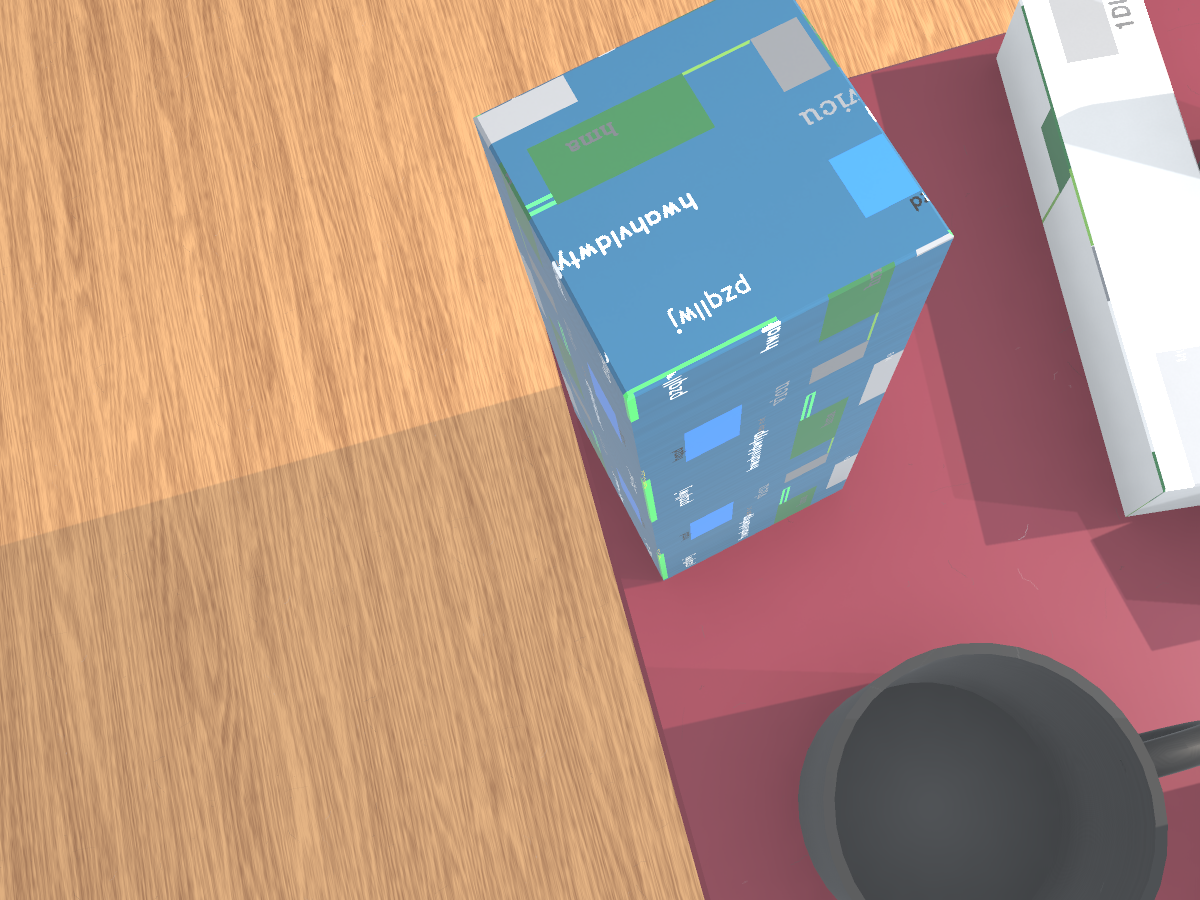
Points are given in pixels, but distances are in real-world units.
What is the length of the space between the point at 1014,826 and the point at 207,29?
1.38 meters

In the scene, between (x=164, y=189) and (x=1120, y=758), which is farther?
(x=164, y=189)

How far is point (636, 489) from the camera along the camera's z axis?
1.058ft

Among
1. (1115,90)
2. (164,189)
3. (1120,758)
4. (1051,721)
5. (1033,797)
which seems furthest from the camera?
(164,189)

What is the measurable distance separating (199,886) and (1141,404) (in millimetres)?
1051

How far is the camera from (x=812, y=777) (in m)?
0.35

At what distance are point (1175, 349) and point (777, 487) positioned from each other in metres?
0.14

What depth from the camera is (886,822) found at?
387 mm

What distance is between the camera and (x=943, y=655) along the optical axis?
0.32m

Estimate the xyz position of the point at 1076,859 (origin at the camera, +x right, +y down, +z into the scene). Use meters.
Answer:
(0.146, 0.125, 0.357)

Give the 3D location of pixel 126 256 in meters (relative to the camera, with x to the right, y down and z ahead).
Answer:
(-0.550, -0.225, 1.353)

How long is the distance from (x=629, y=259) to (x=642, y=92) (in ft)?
0.13

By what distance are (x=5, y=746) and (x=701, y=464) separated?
1.15 meters

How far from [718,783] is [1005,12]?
1.21 m

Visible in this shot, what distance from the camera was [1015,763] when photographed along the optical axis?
15.30 inches

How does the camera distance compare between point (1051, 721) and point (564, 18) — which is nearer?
point (1051, 721)

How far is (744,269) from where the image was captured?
232 millimetres

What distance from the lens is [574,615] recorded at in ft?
3.90

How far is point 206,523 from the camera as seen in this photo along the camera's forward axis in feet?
4.11

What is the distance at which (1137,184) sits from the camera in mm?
407

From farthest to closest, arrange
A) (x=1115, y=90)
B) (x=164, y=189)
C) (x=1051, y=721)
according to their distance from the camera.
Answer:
(x=164, y=189) > (x=1115, y=90) > (x=1051, y=721)

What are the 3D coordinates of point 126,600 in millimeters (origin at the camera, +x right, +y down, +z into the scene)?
(-502, 160, 1236)

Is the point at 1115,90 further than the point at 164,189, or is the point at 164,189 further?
the point at 164,189
